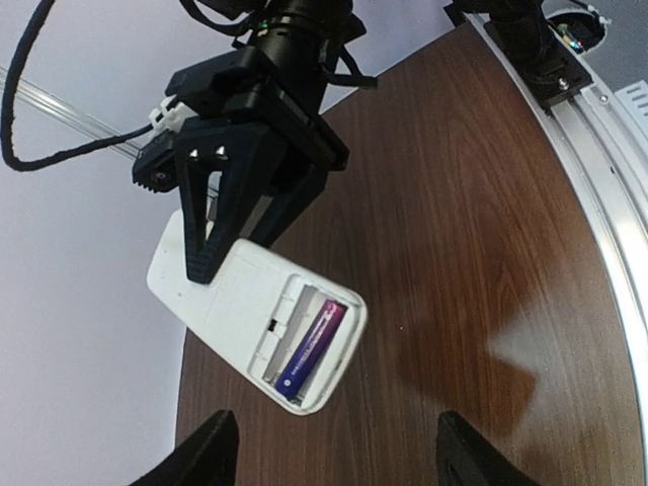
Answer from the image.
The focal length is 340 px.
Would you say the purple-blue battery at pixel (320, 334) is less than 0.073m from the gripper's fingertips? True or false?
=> True.
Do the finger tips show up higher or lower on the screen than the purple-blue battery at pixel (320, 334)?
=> Lower.
